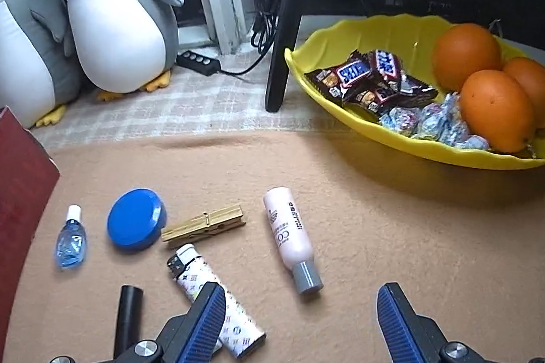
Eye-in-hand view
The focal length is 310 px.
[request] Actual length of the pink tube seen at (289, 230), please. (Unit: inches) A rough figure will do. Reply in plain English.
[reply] A ruler laid along the pink tube seen at (289, 230) would read about 3 in.
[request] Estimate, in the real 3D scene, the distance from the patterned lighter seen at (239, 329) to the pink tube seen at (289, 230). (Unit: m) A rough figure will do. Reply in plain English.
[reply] The straight-line distance between the patterned lighter seen at (239, 329) and the pink tube seen at (289, 230) is 0.07 m.
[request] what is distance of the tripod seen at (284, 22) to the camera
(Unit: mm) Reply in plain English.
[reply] The z-distance from the camera to the tripod seen at (284, 22) is 232 mm.
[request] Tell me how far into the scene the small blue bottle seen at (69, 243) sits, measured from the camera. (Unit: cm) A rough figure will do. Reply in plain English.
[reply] The small blue bottle seen at (69, 243) sits 20 cm from the camera.
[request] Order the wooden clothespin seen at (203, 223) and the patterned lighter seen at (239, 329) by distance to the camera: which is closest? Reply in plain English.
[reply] The wooden clothespin seen at (203, 223) and the patterned lighter seen at (239, 329) differ in depth, and the closer of them is the patterned lighter.
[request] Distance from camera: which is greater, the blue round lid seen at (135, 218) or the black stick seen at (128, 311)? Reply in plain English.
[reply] In terms of distance to the camera, between the blue round lid seen at (135, 218) and the black stick seen at (128, 311) the larger belongs to the blue round lid.
